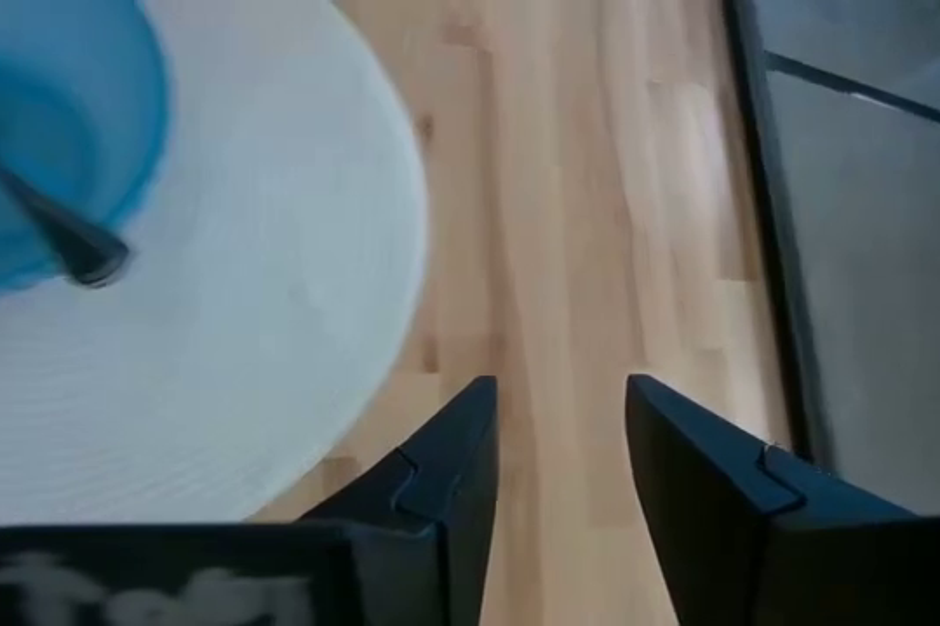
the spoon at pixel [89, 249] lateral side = left
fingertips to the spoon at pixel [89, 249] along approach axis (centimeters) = 9.3
